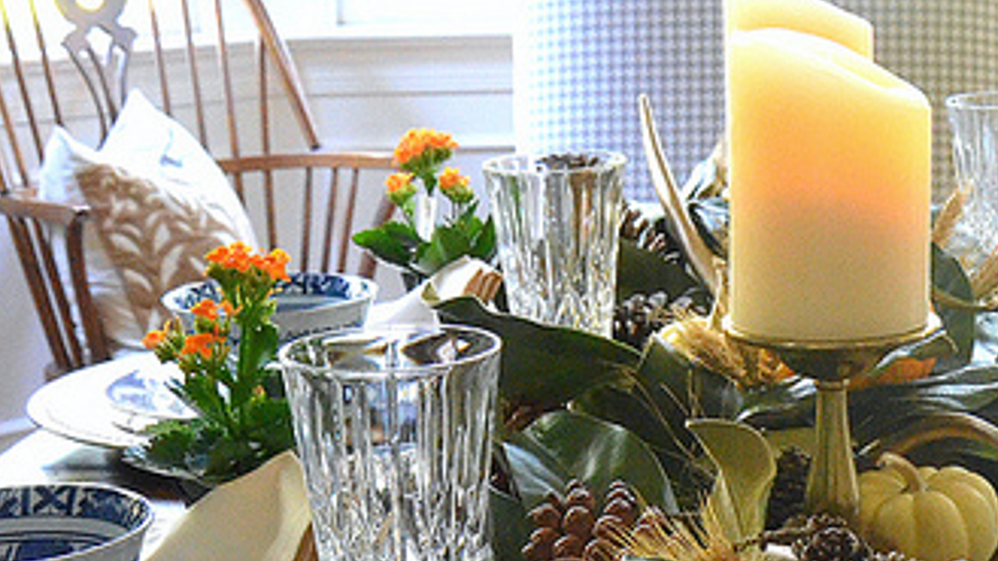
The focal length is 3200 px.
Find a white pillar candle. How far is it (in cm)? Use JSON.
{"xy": [823, 192], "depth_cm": 146.4}
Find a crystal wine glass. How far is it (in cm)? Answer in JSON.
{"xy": [395, 517], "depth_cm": 141.8}
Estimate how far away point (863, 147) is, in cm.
146.8
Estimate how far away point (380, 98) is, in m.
4.51
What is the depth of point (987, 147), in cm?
214.5
